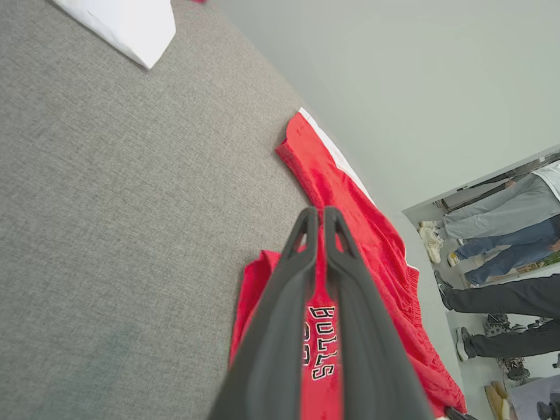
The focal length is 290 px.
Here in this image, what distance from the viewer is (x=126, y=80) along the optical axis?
198mm

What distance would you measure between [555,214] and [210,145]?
6.677 feet

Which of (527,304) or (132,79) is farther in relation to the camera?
(527,304)

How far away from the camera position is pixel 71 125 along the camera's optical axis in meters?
0.164

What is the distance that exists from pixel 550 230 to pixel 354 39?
75.86 inches

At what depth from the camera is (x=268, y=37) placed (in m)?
0.656

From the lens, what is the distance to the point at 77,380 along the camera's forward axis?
143 mm

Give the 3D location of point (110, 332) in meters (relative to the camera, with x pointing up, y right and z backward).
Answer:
(-0.063, -0.086, -0.154)

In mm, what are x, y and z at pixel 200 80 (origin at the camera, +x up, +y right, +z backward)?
(113, -69, -254)

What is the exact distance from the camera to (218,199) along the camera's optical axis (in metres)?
0.219

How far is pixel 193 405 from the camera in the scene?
175mm

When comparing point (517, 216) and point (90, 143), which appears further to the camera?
point (517, 216)

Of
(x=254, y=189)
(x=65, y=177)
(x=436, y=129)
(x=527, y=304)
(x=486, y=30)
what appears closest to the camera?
(x=65, y=177)

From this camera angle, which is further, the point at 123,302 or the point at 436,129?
the point at 436,129

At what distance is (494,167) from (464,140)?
0.149 meters

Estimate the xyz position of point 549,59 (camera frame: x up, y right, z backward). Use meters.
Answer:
(0.345, 0.614, -0.561)

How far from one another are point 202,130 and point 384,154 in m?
0.728

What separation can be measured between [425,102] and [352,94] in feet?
0.631

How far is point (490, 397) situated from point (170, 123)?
85.97 inches

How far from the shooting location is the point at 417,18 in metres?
0.571

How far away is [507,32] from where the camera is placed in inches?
21.56

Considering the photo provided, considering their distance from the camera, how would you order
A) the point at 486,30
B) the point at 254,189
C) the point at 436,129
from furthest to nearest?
the point at 436,129
the point at 486,30
the point at 254,189

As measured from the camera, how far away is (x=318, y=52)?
2.181 feet
